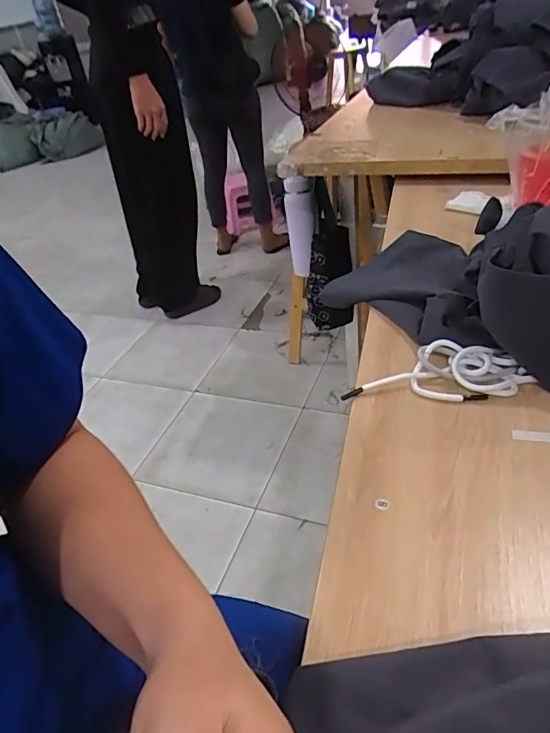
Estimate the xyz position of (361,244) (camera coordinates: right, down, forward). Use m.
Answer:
(0.232, -0.327, 1.360)

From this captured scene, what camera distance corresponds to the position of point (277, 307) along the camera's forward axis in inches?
85.33

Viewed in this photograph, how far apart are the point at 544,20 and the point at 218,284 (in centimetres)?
159.8

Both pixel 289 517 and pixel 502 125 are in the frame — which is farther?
pixel 289 517

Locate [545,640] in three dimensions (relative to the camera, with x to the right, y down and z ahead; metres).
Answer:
(0.155, 0.157, 0.289)

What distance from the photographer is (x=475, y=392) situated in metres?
0.483

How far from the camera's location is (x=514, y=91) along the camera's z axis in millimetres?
1010

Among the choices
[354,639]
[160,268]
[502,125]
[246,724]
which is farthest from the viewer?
[160,268]

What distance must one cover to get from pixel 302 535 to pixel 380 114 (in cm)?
111.9

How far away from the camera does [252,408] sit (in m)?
1.683

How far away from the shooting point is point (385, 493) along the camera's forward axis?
41.0cm

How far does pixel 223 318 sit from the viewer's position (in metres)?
2.127

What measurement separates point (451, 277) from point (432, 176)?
38.8 cm

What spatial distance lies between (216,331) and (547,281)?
1.704m

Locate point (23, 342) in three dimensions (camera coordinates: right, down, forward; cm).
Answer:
(-14.2, -1.4, 28.6)

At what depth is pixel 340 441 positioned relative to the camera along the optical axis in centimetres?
151.1

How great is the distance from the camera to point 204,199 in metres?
2.675

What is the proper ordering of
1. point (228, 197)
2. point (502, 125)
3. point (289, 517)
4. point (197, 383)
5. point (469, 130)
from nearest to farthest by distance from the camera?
point (502, 125)
point (469, 130)
point (289, 517)
point (197, 383)
point (228, 197)

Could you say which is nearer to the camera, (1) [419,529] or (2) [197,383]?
(1) [419,529]

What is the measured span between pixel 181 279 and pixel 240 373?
0.556 metres

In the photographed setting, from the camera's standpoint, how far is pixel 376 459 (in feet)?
1.442

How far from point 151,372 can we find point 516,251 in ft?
5.432
